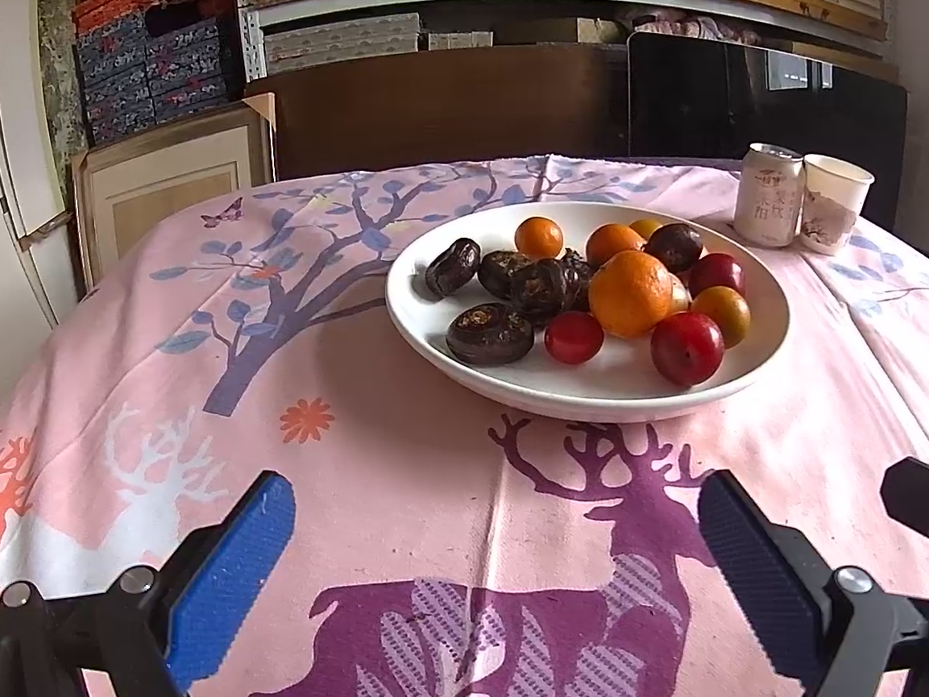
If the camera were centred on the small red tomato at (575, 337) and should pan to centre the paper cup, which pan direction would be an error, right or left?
left
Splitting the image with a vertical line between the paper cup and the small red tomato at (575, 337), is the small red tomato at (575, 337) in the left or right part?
left
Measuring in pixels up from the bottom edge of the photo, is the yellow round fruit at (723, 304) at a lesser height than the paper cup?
yes
